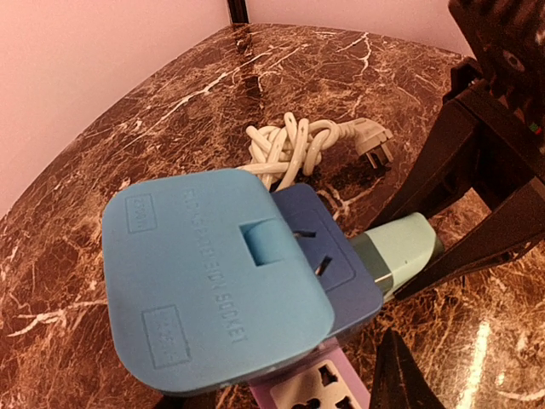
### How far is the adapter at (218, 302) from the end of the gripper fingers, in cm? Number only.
4.3

